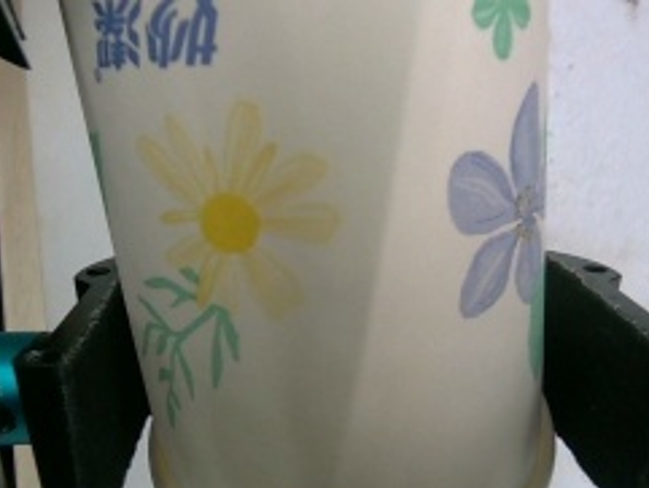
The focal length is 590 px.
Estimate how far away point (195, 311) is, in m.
0.074
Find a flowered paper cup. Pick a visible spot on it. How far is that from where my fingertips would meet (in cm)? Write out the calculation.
Where the fingertips would meet: at (339, 357), depth ≈ 11.2 cm
Flowered paper cup: at (316, 270), depth ≈ 6.8 cm
Forward = object depth − fingertip depth = 6.8 − 11.2 = -4.4 cm
Right of the fingertips ≈ -0.6 cm
Down from the fingertips ≈ -1.3 cm
Total distance = √(forward² + right² + down²) = √((-4.4)² + (-0.6)² + (-1.3)²) = 4.6 cm
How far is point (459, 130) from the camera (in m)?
0.066
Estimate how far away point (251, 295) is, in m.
0.070
